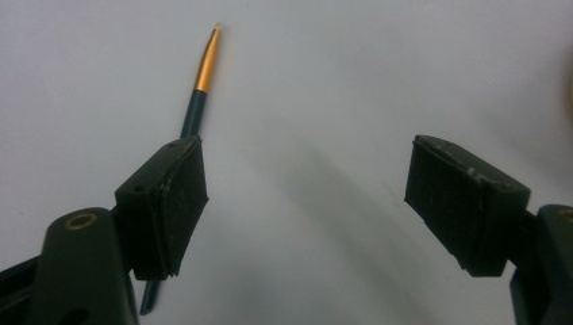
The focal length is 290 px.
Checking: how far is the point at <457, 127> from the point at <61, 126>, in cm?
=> 20.5
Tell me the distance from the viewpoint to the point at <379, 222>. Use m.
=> 0.141
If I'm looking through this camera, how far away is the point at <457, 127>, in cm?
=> 14.7
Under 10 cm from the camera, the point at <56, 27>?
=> No
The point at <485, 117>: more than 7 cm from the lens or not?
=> Yes
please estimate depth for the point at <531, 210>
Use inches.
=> 5.5
